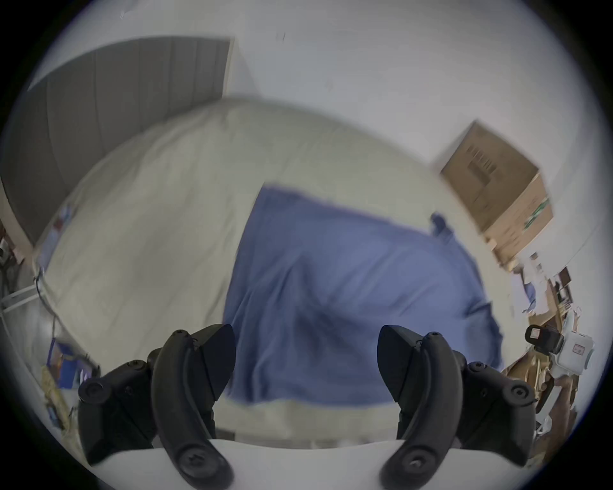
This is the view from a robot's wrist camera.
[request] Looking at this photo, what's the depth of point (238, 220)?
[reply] About 25.0 cm
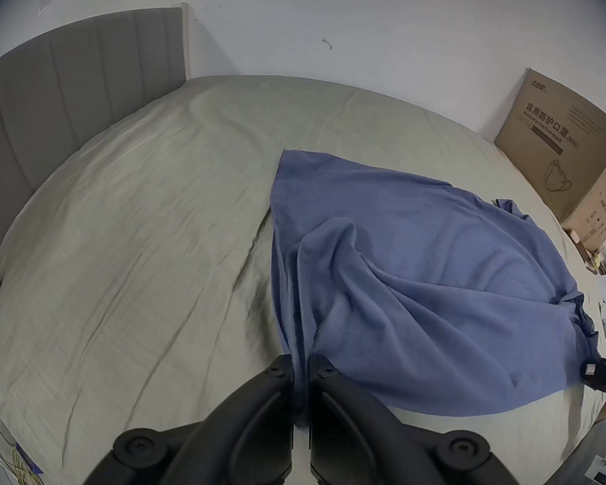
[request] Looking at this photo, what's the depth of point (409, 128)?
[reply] About 51.6 cm
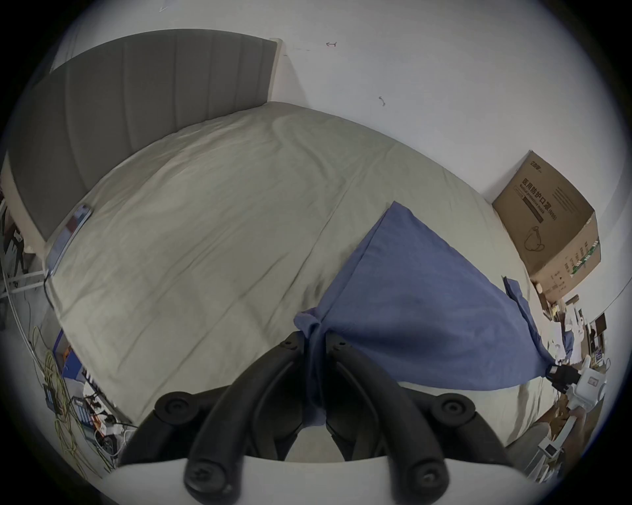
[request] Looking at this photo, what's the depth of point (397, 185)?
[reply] About 43.1 cm
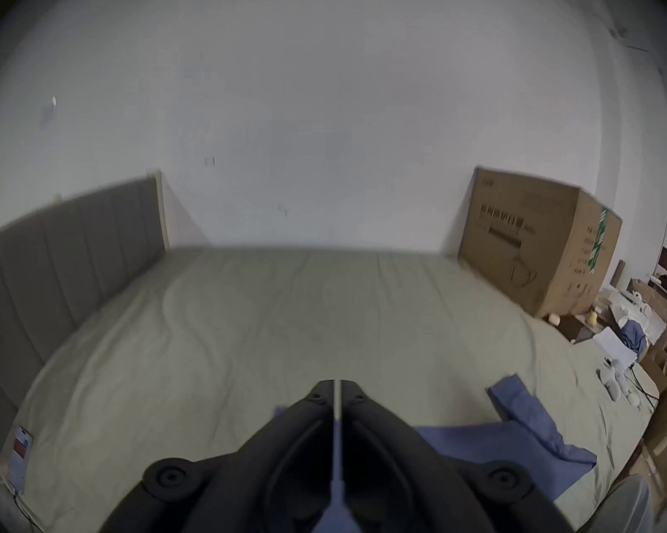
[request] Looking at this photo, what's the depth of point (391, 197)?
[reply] About 105.0 cm
